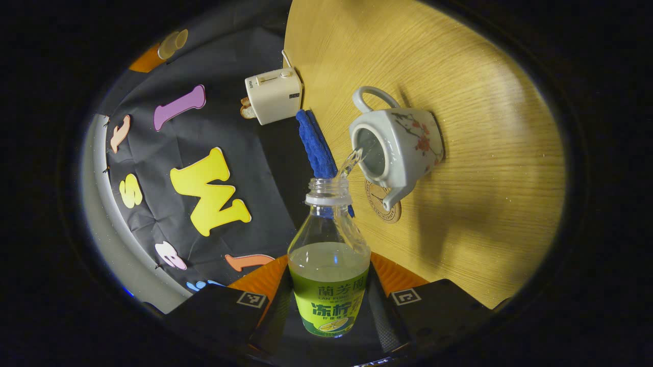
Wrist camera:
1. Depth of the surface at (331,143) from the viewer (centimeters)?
Its depth is about 36 centimeters.
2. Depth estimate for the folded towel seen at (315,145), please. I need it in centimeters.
39 centimeters.
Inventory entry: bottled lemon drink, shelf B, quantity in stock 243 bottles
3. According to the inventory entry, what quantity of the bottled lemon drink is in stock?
243 bottles
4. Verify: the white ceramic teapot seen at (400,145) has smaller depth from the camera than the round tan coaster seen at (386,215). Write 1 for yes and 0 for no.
1
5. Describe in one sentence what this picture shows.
A gripper holds an open plastic bottle of pale green drink near a white teapot on a wooden surface, with colourful letters on a dark sheet to the left.
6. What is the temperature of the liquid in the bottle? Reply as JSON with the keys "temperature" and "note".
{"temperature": null, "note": "The liquid's temperature can't be told from the photo."}
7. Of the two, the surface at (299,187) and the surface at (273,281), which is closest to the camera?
It's the surface at (273,281).
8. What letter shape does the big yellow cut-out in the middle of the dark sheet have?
It is shaped like a letter M, or a W if viewed the other way up.
